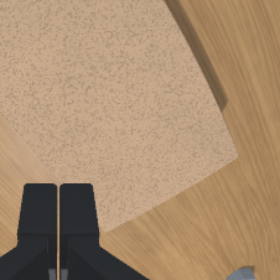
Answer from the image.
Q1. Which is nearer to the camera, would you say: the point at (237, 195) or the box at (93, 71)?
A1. the box at (93, 71)

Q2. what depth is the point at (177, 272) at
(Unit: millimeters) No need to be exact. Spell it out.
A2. three hundred ninety-seven millimetres

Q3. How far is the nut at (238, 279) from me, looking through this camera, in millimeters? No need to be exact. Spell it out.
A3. four hundred sixteen millimetres

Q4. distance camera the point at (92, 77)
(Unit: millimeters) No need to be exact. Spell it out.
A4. one hundred ninety-six millimetres

